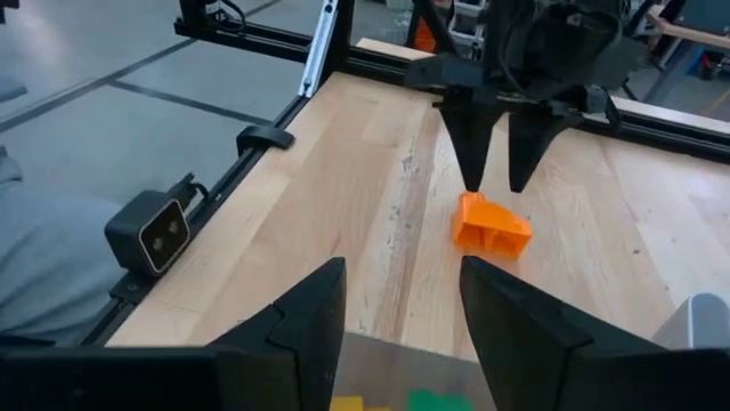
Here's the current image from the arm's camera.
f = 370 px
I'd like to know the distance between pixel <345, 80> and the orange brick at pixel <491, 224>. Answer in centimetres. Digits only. 36.2
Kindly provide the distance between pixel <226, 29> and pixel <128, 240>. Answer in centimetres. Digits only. 49.8
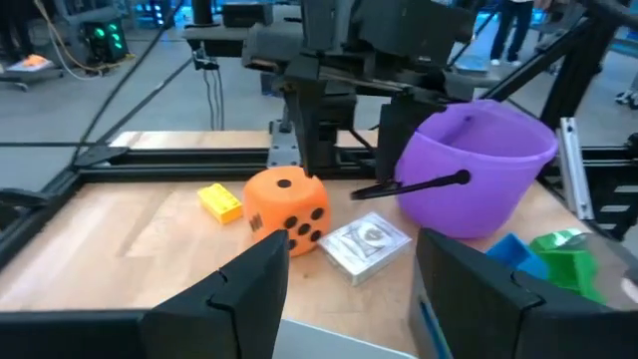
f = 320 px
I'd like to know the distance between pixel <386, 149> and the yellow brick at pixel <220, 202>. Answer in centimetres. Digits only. 25.0
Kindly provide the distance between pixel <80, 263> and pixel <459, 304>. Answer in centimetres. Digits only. 42.1
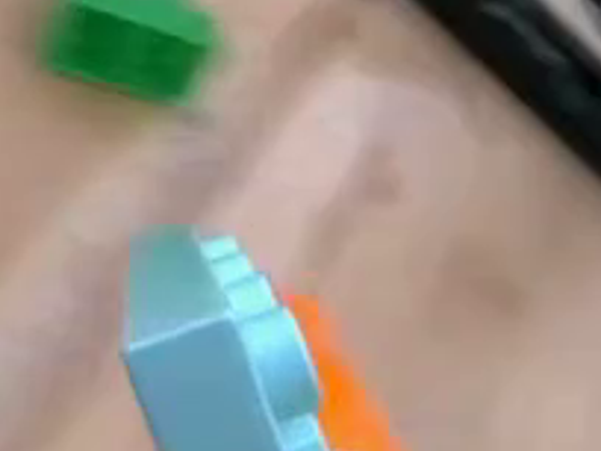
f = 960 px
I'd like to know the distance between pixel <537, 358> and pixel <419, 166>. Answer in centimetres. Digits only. 10.5
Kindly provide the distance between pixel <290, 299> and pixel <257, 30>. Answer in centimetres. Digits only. 15.6
